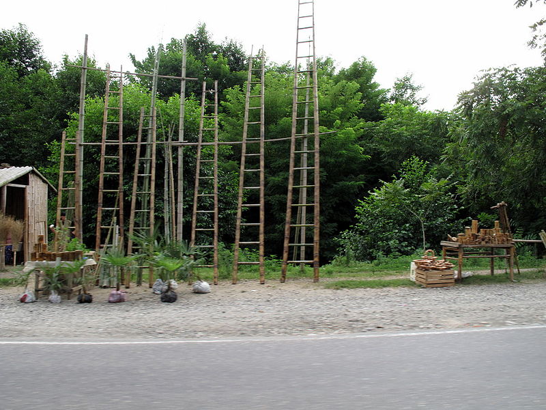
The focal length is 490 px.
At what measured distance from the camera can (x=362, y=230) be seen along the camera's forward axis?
68.9ft

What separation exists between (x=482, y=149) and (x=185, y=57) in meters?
9.42

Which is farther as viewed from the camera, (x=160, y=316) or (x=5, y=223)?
(x=5, y=223)

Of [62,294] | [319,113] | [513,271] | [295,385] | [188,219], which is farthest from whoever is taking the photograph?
[319,113]

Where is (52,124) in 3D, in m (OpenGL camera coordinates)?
(-13.20, 4.85, -29.52)

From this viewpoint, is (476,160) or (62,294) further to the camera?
(476,160)

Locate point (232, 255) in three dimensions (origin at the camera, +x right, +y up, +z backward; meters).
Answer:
(-1.20, -1.51, -14.59)

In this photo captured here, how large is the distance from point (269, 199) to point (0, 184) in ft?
43.1

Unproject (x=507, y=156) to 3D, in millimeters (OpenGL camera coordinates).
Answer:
(7763, 1616, -16297)

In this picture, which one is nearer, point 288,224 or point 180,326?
point 180,326

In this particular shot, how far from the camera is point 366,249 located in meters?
20.2

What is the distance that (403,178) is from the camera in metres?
23.3

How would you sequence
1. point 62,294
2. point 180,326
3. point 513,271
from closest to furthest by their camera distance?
1. point 180,326
2. point 62,294
3. point 513,271

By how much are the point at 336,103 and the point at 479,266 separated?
15.7m

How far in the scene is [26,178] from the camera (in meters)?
17.1

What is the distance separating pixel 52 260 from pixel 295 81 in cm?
687

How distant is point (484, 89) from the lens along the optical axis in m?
15.0

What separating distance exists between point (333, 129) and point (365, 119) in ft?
33.3

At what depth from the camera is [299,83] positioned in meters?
27.7

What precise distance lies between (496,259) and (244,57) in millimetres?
25242

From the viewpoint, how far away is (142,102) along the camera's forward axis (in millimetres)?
20094

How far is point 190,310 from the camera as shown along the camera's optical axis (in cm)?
895

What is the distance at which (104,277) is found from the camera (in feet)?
38.2
